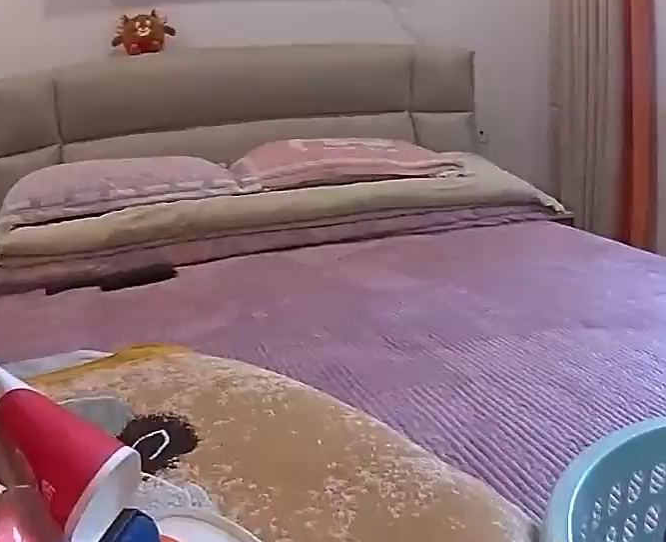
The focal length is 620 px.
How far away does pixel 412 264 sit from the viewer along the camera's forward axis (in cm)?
141.5

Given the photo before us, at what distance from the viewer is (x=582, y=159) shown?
2442 mm

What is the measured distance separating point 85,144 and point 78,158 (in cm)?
5.7

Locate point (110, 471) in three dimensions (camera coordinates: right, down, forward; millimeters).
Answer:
(-88, 74, 218)

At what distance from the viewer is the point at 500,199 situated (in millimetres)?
1846

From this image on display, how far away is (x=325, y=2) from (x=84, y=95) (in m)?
1.013

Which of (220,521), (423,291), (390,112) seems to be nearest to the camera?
(220,521)

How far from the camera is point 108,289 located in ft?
4.514

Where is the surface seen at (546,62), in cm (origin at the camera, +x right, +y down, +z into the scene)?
(96.6, -100.6, 266.0)

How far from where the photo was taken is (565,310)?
1061 millimetres

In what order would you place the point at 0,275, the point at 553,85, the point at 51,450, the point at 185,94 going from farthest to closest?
the point at 553,85 > the point at 185,94 > the point at 0,275 > the point at 51,450

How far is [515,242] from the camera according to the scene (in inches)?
63.09

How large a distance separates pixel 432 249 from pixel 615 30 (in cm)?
137.3

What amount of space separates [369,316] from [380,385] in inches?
11.04

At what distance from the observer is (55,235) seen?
4.827ft

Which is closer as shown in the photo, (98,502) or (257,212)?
(98,502)

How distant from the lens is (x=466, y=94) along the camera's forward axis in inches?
96.20

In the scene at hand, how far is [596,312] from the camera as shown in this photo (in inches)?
40.88

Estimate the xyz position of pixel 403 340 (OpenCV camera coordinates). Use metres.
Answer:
(0.111, 0.109, 0.962)

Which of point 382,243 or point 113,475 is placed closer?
point 113,475

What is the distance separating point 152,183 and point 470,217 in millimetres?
927

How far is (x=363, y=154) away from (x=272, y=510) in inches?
66.10

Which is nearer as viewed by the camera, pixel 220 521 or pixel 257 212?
pixel 220 521
